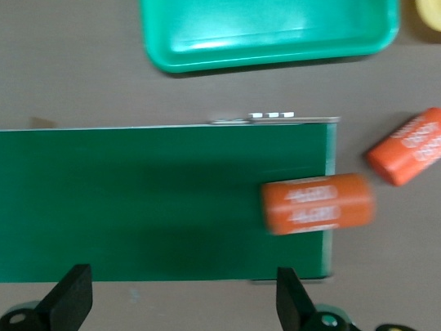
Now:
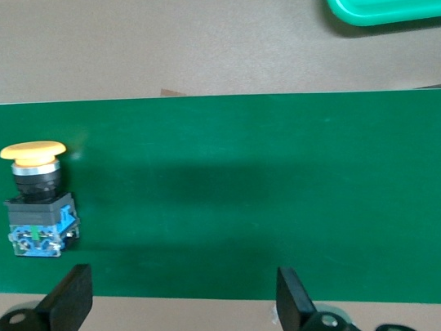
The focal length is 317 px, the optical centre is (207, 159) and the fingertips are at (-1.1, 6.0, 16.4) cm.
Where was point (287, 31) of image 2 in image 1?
[128, 72]
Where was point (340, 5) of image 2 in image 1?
[155, 57]
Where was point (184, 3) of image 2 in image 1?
[46, 48]
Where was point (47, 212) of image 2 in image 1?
out of view
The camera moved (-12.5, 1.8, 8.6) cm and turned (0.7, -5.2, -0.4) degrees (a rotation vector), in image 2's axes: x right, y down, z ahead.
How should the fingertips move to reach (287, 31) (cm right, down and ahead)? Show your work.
In image 1: (128, 72)
Lens distortion: small
With the camera's turn undone = (128, 72) rotated by (-0.7, 5.2, 0.4) degrees = (159, 77)
Shift in x = 159 - 287 = -128 px
Pixels from centre = 159 - 207 = -48 px
Depth = (focal length × move right - pixels from centre × move ahead) / shift = (317 × (-12.5) - (-48) × 8.6) / (-128) = (-3962.5 - (-412.8)) / (-128) = -3549.7 / (-128) = 27.7 cm
Right of the camera = (x - centre x) × depth / focal length = (287 - 207) × 27.7 / 317 = 7.0 cm
Down from the camera = (y - centre y) × depth / focal length = (31 - 159) × 27.7 / 317 = -11.2 cm
Offset = (right, down, depth) - fingertips = (7.0, -11.2, 27.7) - (-1.1, 6.0, 16.4) = (8.1, -17.2, 11.3) cm
Between the fingers? no
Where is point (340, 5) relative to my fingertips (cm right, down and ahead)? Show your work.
In image 1: (155, 57)
Lens distortion: small
With the camera's turn undone = (155, 57) rotated by (-0.7, 5.2, 0.4) degrees = (185, 62)
Shift in x = 185 - 340 = -155 px
Pixels from centre = 185 - 207 = -22 px
Depth = (focal length × move right - pixels from centre × move ahead) / shift = (317 × (-12.5) - (-22) × 8.6) / (-155) = (-3962.5 - (-189.2)) / (-155) = -3773.3 / (-155) = 24.3 cm
Right of the camera ≈ 10.3 cm
Down from the camera ≈ -12.0 cm
Offset = (right, down, depth) - fingertips = (10.3, -12.0, 24.3) - (-1.1, 6.0, 16.4) = (11.4, -18.0, 7.9) cm
Between the fingers? no
